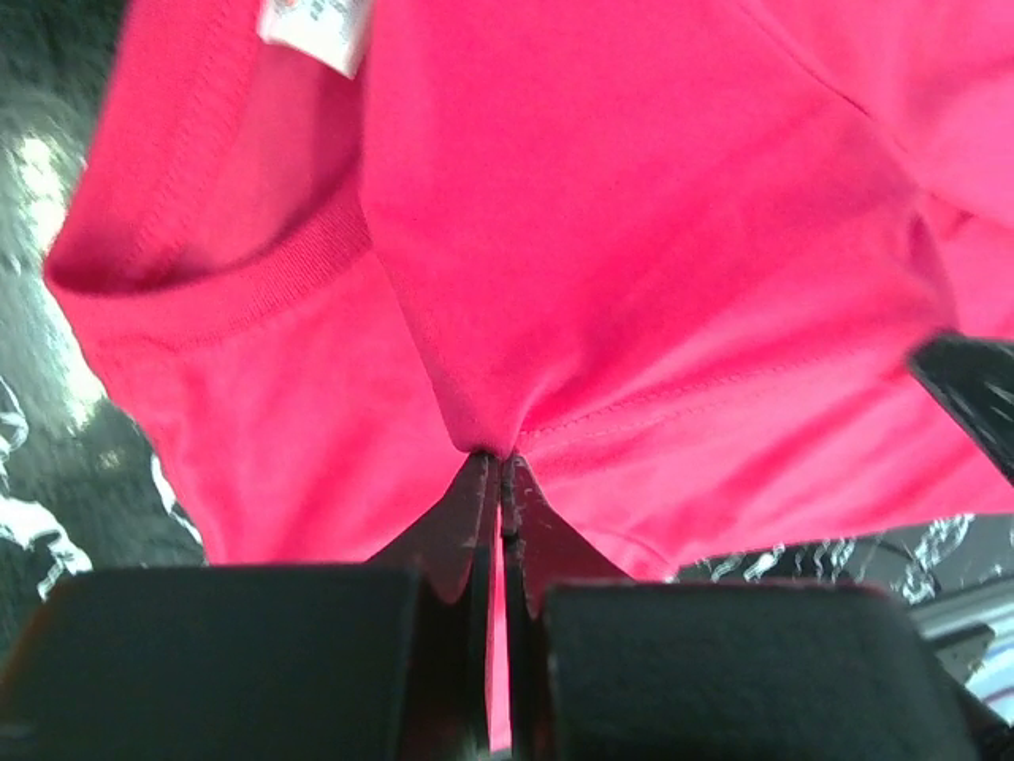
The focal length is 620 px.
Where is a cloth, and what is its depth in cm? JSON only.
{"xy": [642, 246], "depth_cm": 19.3}
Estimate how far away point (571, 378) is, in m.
0.177
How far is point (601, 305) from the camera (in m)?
0.188
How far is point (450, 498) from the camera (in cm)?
10.9
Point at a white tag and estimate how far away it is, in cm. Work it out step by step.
Pixel: (325, 30)
Endpoints: (260, 24), (365, 39)
Size in the image = √((365 − 260)² + (39 − 24)²) = 106 px
Real size ≈ 2.6 cm
Depth = focal length × real size ÷ size in the image = 620 × 2.6 ÷ 106 = 15.2 cm
